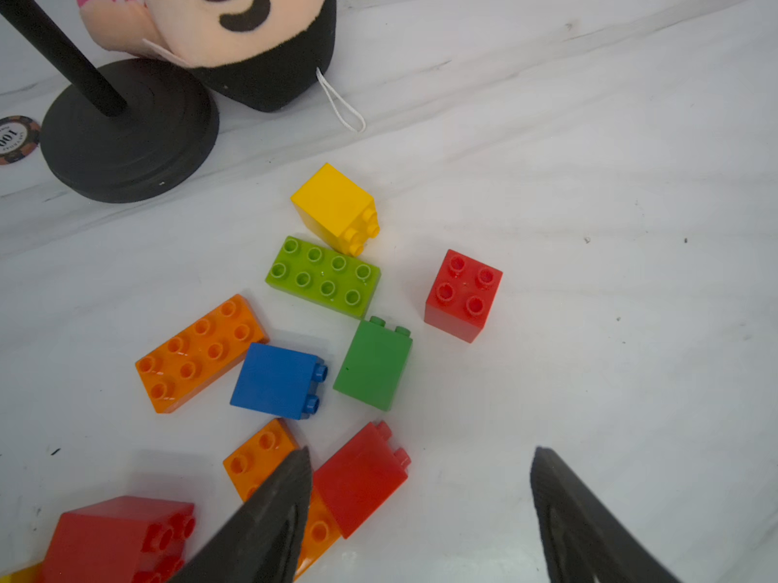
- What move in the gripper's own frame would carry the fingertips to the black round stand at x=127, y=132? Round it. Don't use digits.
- twenty centimetres to the left / seven centimetres up / eighteen centimetres forward
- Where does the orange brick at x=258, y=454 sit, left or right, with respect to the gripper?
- left
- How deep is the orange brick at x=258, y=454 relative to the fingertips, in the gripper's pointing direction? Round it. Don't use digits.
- five centimetres
